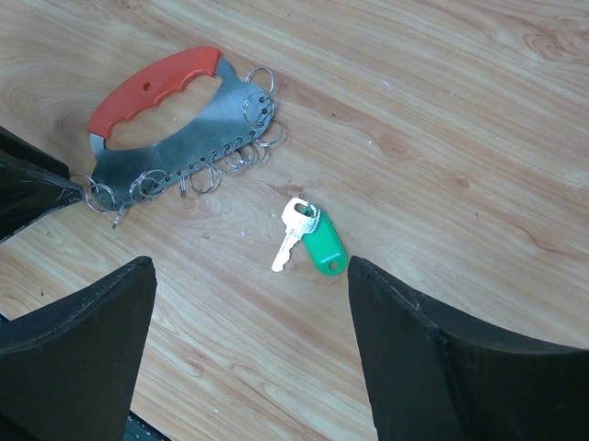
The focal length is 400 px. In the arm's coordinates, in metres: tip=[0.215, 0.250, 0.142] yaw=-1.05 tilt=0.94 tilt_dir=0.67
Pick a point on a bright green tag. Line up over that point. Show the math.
Bright green tag: pixel (325, 245)
Where the gripper would land: (283, 253)
Offset right in the image: about 0.028 m
Offset up in the image: about 0.005 m
Image right, in the arm's axes = (cos(yaw), sin(yaw)) = (cos(-1.05), sin(-1.05)) = (0.498, -0.867)
Image up, in the arm's axes = (-sin(yaw), cos(yaw)) = (0.867, 0.498)
Move = offset right * image right + offset up * image up = 0.028 * (0.498, -0.867) + 0.005 * (0.867, 0.498) = (0.018, -0.022) m
Goal = tip + move = (0.215, 0.250) + (0.018, -0.022) = (0.233, 0.228) m
Length of the move = sqrt(0.018^2 + (-0.022)^2) = 0.028 m
Lined up before the move (within 0.02 m)? 0.028 >= 0.02, so no
